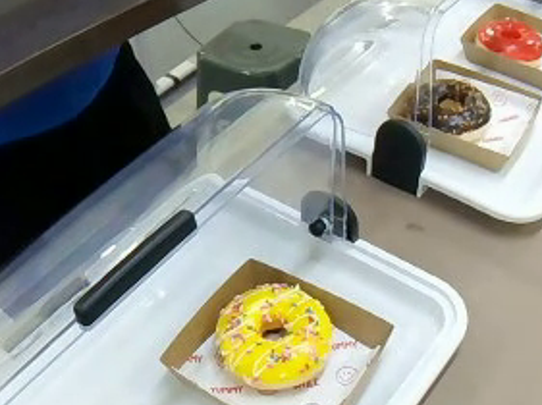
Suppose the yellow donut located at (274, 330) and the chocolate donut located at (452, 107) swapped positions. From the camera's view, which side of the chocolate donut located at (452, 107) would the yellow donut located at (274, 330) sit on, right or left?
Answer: right
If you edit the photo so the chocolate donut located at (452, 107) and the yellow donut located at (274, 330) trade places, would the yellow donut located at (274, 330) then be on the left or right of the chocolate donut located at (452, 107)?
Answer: right
